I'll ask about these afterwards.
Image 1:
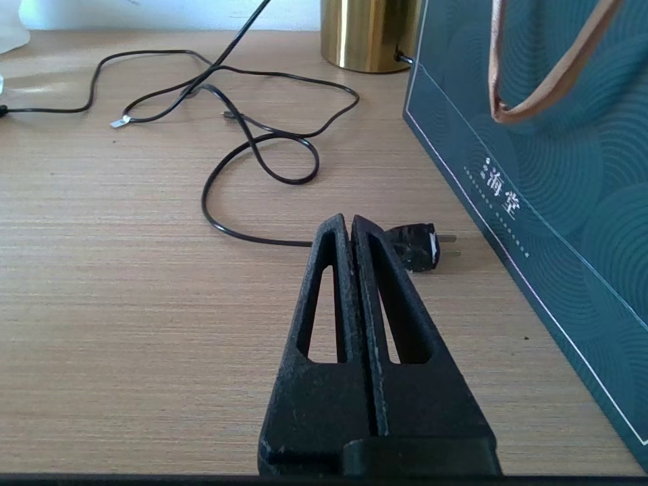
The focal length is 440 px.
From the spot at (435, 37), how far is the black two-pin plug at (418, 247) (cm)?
Straight line: 16.8cm.
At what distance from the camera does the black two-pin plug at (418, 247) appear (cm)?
28.5cm.
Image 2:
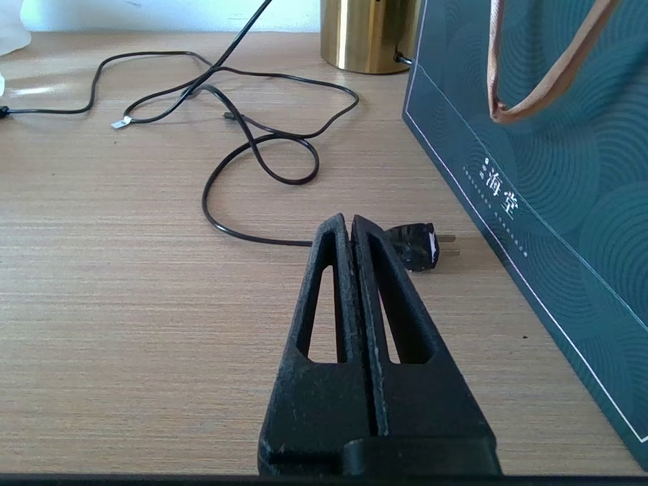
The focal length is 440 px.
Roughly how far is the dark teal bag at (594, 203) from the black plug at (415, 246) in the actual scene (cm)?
~10.5cm
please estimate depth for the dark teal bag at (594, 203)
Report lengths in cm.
Roughly 21.3cm.
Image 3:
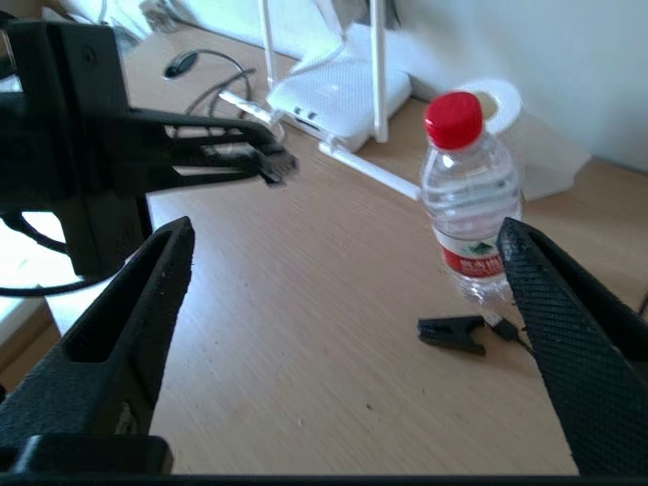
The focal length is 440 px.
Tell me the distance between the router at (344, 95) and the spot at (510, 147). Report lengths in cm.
About 25.3cm.
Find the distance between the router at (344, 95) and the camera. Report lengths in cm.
Maybe 56.6cm.
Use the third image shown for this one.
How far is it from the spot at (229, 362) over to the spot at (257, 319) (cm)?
The distance is about 5.4cm.
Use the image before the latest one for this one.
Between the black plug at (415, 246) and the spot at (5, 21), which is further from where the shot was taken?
The spot at (5, 21).
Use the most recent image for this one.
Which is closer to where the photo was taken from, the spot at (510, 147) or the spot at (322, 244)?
The spot at (510, 147) is closest.
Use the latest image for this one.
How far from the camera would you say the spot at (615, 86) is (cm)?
Roughly 38.8cm from the viewpoint.
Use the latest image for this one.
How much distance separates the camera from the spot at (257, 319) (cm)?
Its depth is about 48.0cm.
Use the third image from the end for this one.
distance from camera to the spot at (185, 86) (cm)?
Approximately 45.4cm.
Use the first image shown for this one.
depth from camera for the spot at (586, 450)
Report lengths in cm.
Estimated at 22.0cm.
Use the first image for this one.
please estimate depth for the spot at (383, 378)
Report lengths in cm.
Estimated at 7.9cm.
